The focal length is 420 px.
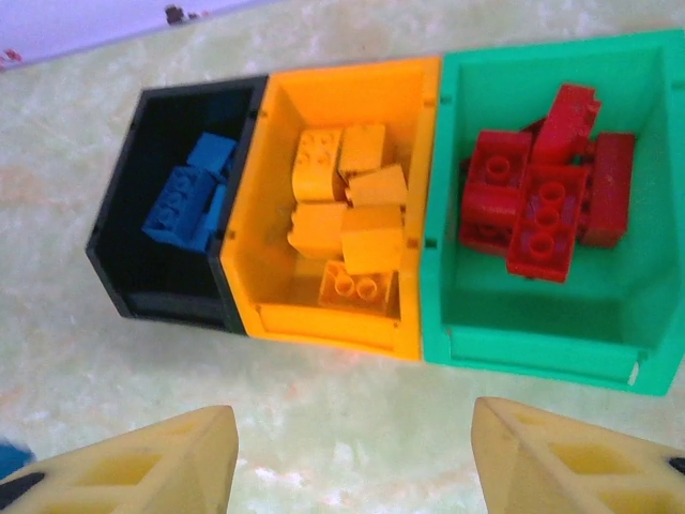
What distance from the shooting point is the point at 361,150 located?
30.1 centimetres

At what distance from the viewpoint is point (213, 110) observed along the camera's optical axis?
0.333m

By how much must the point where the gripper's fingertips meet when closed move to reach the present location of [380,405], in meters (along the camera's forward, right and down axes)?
(0.182, 0.021, 0.061)

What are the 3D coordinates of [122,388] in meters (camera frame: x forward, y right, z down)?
(0.347, -0.187, 0.109)

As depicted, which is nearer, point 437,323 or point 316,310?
point 437,323

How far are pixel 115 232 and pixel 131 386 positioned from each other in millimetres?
130

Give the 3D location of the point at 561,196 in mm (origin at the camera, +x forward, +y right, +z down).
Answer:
(232, 121, -34)

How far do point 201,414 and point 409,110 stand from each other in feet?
0.840

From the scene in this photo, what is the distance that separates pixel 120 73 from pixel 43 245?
220 millimetres

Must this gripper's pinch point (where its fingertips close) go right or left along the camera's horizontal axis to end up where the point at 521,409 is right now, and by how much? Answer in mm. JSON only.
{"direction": "right", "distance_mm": 33}

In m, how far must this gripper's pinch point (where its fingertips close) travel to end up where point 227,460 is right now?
0.028

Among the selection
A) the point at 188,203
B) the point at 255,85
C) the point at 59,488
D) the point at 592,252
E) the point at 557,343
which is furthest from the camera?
the point at 188,203

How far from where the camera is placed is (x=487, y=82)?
0.253m

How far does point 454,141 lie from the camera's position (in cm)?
23.5

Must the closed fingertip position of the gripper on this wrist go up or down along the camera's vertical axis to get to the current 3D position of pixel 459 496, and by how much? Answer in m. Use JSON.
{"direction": "down", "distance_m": 0.104}

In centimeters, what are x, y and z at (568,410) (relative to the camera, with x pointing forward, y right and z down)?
(24.0, 13.0, 8.9)

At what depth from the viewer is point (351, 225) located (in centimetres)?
26.2

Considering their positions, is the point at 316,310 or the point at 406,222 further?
the point at 316,310

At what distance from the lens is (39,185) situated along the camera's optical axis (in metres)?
0.473

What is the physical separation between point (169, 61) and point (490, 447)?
51.7 cm

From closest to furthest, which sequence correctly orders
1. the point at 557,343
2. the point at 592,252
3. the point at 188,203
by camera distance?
the point at 557,343
the point at 592,252
the point at 188,203

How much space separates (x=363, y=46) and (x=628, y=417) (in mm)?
349

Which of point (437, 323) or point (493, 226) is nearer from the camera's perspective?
point (437, 323)

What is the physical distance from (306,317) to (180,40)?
39.2 cm

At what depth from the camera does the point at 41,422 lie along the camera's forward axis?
36.3 centimetres

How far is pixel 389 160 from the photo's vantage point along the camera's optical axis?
12.17 inches

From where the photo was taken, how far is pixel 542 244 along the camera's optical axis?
229 mm
